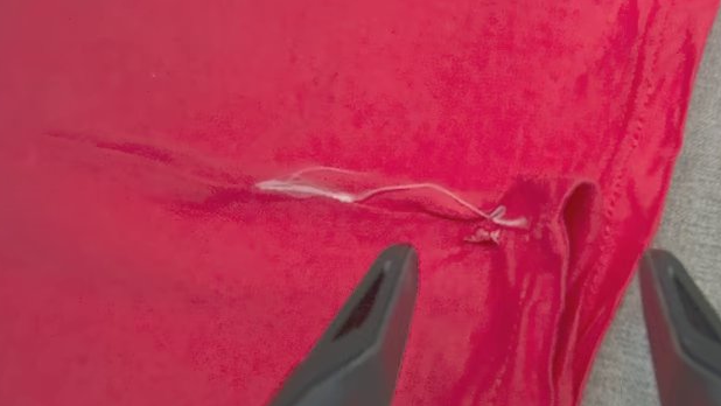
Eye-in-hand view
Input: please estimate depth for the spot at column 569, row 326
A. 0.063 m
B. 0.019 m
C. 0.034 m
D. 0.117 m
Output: D
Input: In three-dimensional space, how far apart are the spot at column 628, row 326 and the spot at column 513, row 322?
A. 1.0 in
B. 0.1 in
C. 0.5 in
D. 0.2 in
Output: A
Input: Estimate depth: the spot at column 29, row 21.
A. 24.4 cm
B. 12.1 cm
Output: A
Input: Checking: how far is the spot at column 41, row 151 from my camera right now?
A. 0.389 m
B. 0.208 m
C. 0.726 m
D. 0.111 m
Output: B
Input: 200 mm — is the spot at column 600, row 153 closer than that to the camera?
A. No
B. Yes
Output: B
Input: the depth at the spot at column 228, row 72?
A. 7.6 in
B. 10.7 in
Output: A
